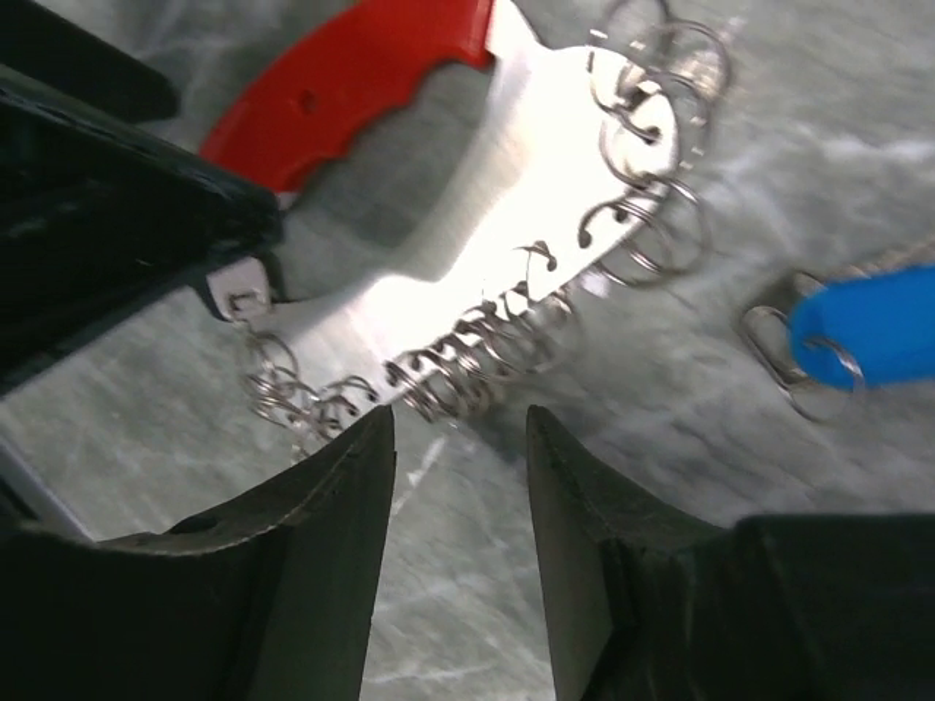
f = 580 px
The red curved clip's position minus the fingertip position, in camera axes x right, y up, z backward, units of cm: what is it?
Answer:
(-2.5, 8.9, 0.5)
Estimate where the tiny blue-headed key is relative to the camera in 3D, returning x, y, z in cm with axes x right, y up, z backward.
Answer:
(7.8, 0.6, -11.1)
